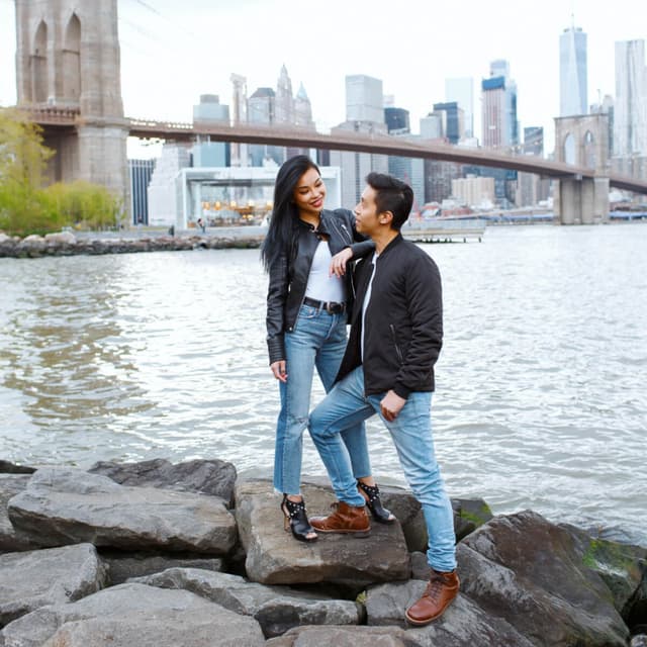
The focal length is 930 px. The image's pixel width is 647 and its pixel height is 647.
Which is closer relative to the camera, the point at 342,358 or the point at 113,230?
the point at 342,358

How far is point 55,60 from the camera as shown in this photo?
1742 inches

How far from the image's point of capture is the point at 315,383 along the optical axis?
7.62 meters

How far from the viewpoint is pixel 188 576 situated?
2.68 metres

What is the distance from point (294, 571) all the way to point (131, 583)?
0.46 meters

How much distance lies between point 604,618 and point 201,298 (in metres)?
13.3

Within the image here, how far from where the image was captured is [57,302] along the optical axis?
14.5 m

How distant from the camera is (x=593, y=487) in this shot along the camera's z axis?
15.1 feet

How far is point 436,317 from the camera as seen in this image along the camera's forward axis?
2.48 metres

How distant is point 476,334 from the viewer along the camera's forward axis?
35.9 feet

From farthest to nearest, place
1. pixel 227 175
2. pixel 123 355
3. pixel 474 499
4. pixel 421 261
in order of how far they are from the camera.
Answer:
pixel 227 175, pixel 123 355, pixel 474 499, pixel 421 261

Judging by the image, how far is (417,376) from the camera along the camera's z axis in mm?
2479

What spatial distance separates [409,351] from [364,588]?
76 cm

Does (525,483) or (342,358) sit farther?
(525,483)

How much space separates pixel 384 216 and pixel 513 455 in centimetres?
299

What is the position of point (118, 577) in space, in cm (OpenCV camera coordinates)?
(-65, 80, 294)

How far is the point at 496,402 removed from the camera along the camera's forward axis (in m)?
6.65

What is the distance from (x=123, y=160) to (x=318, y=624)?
41963 millimetres

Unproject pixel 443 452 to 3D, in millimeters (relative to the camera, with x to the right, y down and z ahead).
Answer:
(681, 733, 5273)

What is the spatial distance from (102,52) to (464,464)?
4090cm

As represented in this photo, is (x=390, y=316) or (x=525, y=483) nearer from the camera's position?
(x=390, y=316)

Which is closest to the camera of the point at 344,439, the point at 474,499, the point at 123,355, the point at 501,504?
the point at 344,439

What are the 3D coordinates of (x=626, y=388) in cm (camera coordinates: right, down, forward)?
(238, 51, 728)
